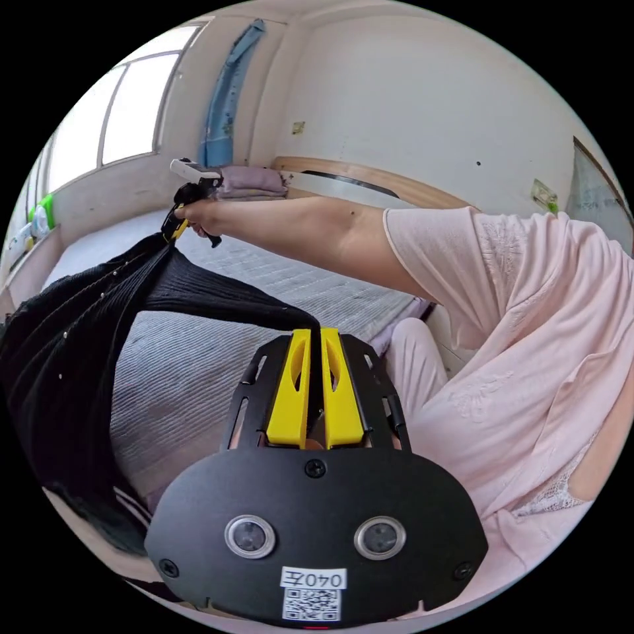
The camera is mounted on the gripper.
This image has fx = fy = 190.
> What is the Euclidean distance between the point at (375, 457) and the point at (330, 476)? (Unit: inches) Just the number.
0.6
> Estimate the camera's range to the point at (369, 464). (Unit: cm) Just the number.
4.6
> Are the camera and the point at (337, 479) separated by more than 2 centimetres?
yes
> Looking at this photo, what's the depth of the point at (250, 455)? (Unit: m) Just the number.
0.047
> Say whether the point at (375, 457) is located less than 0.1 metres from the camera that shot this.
yes
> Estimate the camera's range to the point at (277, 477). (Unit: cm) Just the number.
4.2
